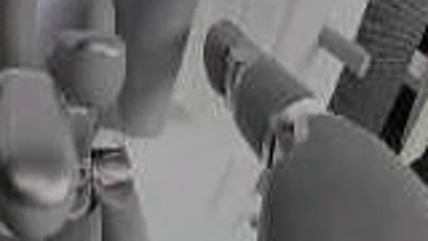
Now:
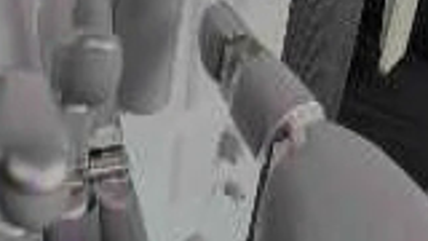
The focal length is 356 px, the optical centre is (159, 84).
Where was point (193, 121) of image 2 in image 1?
[243, 153]
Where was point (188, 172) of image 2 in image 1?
[227, 196]
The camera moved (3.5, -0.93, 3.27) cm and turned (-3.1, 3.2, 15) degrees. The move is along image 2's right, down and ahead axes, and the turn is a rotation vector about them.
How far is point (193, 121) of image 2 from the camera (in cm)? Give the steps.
In image 1: (243, 153)
Lens distortion: too large to triangulate
Depth by eye ≈ 25.7 cm
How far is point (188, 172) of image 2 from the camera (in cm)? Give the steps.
In image 1: (227, 196)
Lens distortion: too large to triangulate
Depth by eye ≈ 27.2 cm
